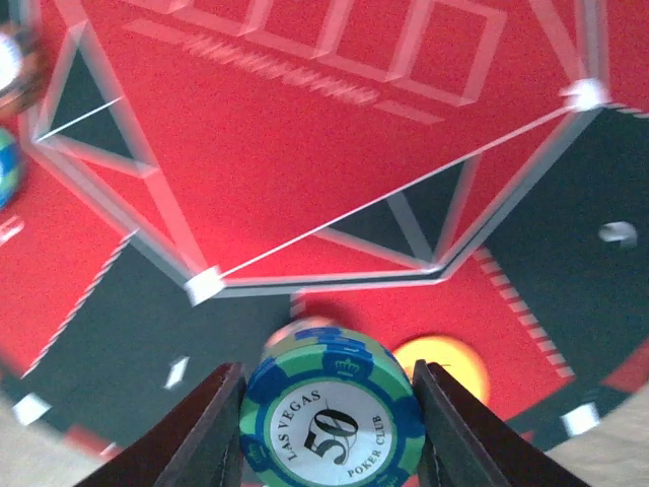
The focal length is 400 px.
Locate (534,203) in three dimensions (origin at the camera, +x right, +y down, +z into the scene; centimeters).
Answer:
(10.1, -1.9, 18.7)

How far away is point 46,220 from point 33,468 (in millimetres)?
125

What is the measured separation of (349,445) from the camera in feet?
0.257

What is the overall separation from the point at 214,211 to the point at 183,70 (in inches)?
2.79

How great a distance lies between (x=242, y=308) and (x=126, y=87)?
12.3 centimetres

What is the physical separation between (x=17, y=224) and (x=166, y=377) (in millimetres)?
107

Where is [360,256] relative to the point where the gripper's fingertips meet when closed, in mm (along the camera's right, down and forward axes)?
(17, -28, 95)

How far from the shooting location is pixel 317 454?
0.259 ft

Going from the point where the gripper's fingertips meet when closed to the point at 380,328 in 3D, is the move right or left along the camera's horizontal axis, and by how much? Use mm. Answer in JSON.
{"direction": "right", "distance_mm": 26}

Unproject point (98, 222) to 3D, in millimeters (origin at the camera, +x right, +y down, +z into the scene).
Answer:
(-110, -10, 194)

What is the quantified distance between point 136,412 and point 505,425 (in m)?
0.187

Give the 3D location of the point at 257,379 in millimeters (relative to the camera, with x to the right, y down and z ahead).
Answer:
(-13, 26, 76)

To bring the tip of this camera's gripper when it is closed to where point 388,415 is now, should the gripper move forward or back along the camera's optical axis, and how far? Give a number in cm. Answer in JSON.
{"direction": "back", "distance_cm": 2.0}

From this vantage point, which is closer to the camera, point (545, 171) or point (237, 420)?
point (237, 420)

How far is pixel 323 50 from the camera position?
0.190 m

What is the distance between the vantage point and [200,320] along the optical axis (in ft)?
0.631

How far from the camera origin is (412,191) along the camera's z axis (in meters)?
0.189

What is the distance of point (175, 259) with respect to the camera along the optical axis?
19.3cm

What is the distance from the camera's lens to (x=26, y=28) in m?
0.194

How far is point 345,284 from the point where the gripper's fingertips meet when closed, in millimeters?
96

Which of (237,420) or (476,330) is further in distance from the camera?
(476,330)

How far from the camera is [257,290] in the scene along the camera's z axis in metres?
0.191

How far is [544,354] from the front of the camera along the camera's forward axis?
187 mm

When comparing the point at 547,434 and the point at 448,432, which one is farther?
the point at 547,434

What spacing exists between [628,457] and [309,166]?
0.206 metres
